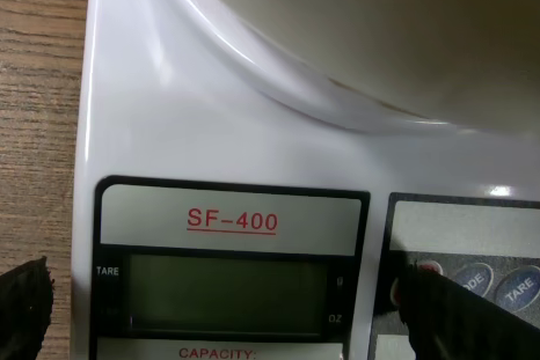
Q: Please, the length of the display at (194,294)? No need to be exact. Tell me briefly.
A: Roughly 5 centimeters.
Q: how far apart the scale at (248,203) and the display at (194,294)
No need to be exact. Tell me briefly.
A: ~3 centimeters
Q: Give the depth of the scale relative to the camera. No need to be exact. Tell me briefly.
A: Depth: 9 centimeters.
Q: Need depth of the display at (194,294) from the camera. No need to be exact. Answer in a sentence.
A: It's 9 centimeters away.
